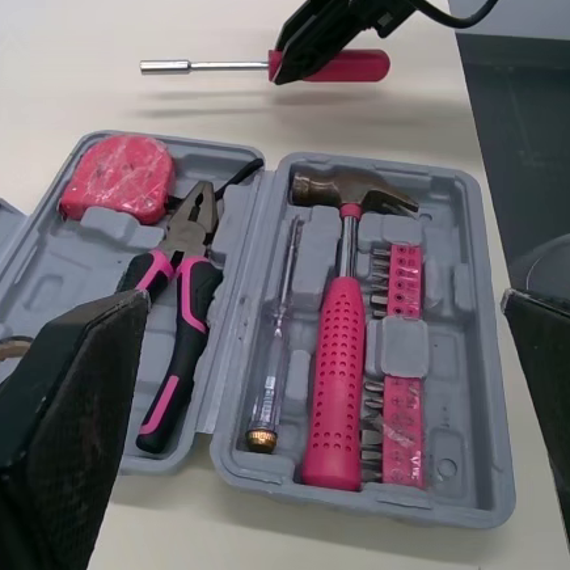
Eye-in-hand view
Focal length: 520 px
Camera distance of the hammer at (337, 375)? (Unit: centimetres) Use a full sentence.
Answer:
The range from the camera to the hammer at (337, 375) is 22.5 centimetres.
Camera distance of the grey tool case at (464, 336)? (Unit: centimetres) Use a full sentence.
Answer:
The range from the camera to the grey tool case at (464, 336) is 25.5 centimetres.
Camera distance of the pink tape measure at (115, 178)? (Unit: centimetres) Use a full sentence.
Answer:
The range from the camera to the pink tape measure at (115, 178) is 29.6 centimetres.
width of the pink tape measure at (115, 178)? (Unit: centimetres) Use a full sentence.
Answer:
The real width of the pink tape measure at (115, 178) is roughly 5.8 centimetres.
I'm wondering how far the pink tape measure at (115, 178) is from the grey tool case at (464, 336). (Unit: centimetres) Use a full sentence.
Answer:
The pink tape measure at (115, 178) lies at a distance from the grey tool case at (464, 336) of about 20.8 centimetres.
